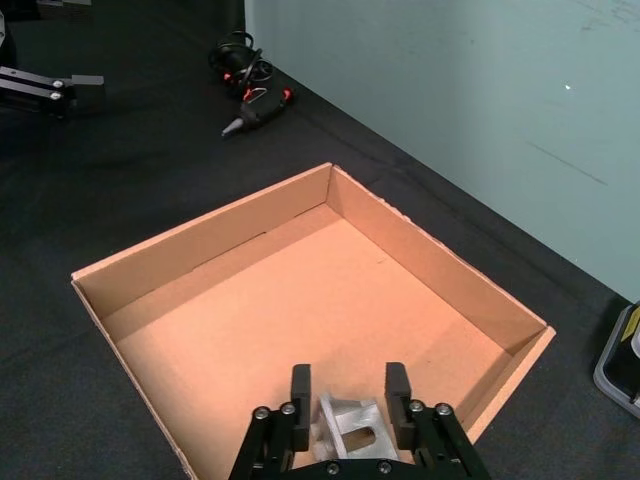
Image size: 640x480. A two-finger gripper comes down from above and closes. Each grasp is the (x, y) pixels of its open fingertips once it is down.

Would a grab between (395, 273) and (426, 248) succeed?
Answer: Yes

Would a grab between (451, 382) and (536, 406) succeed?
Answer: No

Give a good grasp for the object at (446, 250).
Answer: [[456, 364], [534, 426]]

